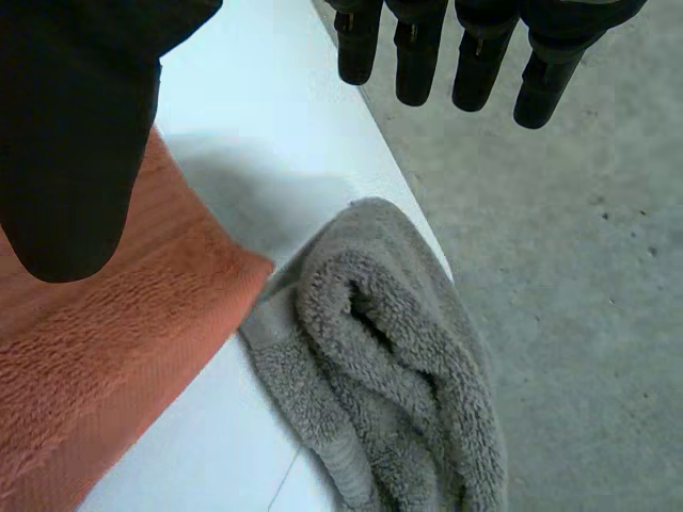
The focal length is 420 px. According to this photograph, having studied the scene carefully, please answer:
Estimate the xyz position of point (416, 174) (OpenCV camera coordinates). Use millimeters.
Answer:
(111, -110, 591)

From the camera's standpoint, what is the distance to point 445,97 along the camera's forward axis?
539 millimetres

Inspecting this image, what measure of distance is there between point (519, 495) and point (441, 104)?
2.333 ft

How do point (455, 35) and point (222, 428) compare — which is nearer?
point (222, 428)

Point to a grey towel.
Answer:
(395, 351)

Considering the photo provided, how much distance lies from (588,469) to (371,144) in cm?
65.0

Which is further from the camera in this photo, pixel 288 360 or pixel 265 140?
pixel 265 140

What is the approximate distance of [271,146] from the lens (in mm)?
298

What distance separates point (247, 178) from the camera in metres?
0.256

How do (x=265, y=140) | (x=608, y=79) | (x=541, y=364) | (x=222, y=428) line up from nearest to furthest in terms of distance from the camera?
(x=222, y=428), (x=265, y=140), (x=608, y=79), (x=541, y=364)

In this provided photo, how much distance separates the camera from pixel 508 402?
69.3 cm

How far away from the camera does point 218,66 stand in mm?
280

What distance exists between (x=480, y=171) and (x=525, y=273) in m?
0.162

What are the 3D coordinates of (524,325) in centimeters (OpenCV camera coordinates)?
(28.0, 11.0, 62.8)

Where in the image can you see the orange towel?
(97, 362)

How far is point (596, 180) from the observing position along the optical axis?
0.520 meters

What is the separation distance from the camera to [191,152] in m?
0.223

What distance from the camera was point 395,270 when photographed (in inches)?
7.32

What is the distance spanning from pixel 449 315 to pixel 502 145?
324 millimetres
